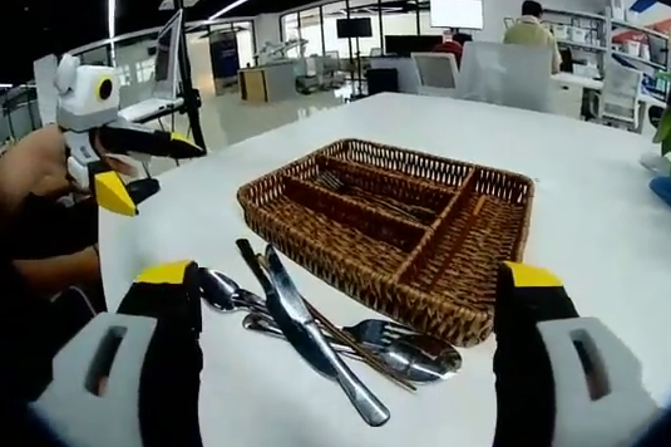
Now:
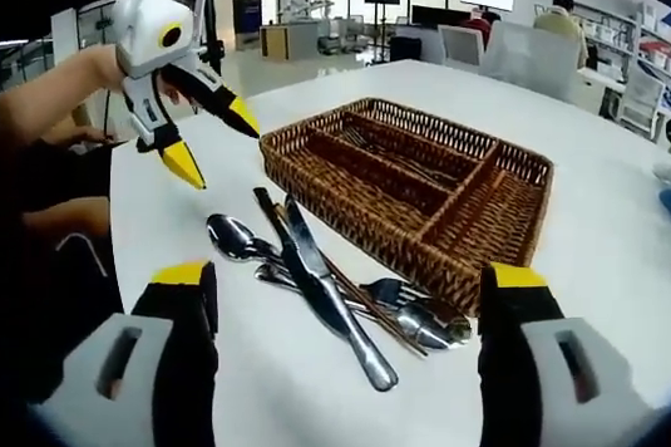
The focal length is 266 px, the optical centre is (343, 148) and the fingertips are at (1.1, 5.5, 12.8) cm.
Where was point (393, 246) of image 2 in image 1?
[372, 288]
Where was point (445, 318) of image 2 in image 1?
[434, 351]
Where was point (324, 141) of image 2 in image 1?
[300, 188]
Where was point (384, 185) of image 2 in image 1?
[362, 226]
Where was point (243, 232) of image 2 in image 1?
[228, 284]
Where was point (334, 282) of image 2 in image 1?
[318, 326]
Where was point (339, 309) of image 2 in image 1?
[325, 352]
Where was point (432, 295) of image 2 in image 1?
[417, 331]
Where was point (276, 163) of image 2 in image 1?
[254, 215]
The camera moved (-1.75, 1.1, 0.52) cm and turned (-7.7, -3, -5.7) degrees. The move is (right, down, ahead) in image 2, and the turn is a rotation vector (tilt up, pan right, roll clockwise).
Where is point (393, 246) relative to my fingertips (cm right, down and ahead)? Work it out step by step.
Match in image 1: (372, 288)
Lens distortion: noticeable, but triangulation still works here
With the camera's turn undone = (372, 288) rotated by (7.7, 3, 5.7) degrees = (372, 248)
Disparity in x = 372 - 393 = -21 px
Pixels from centre = 372 - 343 = 29 px
Depth = (focal length * move right - pixels from centre * move ahead) / disparity = (266 * (-1.75) - 29 * 0.52) / (-21) = (-465.5 - 15.08) / (-21) = -480.58 / (-21) = 22.9 cm
Right of the camera: about 4.5 cm
Down from the camera: about 9.0 cm
Offset = (right, down, depth) - fingertips = (4.5, 9.0, 22.9) - (1.1, 5.5, 12.8) = (3.4, 3.5, 10.1) cm
Would the fingertips close on that exact spot? no
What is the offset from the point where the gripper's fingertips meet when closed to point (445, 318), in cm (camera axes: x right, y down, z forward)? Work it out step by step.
Match in image 1: (434, 351)
Lens distortion: too large to triangulate
Depth by eye: about 17.6 cm
Right of the camera: about 8.5 cm
Down from the camera: about 14.1 cm
Offset = (right, down, depth) - fingertips = (8.5, 14.1, 17.6) - (1.1, 5.5, 12.8) = (7.4, 8.6, 4.8) cm
Would the fingertips close on that exact spot? no
